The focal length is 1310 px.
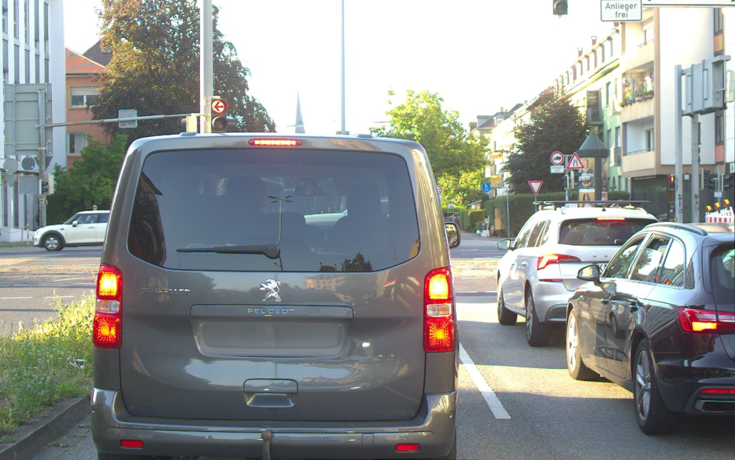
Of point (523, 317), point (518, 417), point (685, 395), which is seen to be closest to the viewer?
point (685, 395)

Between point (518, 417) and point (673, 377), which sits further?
point (518, 417)

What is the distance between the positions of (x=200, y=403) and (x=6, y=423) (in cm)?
246

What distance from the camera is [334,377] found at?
20.6 feet

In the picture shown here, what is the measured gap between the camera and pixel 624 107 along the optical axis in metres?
76.3

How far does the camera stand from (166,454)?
20.4ft

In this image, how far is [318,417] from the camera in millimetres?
6252

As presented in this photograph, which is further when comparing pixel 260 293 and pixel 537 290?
pixel 537 290

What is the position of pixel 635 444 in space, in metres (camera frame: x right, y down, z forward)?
(1.80, 1.45, 8.75)

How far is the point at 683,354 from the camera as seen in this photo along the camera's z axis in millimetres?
8190

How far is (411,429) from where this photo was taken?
20.4 ft

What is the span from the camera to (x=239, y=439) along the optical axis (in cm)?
618

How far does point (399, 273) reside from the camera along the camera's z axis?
6317 millimetres

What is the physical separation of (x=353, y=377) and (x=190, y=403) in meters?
0.79

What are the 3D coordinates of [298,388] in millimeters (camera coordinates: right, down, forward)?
(-319, 771, 6250)

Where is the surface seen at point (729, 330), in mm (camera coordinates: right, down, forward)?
(2227, 634, 8004)

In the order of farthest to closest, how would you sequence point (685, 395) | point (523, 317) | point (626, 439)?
point (523, 317)
point (626, 439)
point (685, 395)

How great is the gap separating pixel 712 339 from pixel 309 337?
119 inches

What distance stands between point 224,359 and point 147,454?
574 mm

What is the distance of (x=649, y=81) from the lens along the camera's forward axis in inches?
2915

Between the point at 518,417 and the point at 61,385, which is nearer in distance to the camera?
the point at 61,385

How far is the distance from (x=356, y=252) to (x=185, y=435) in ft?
3.91

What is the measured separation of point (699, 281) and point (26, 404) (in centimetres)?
449
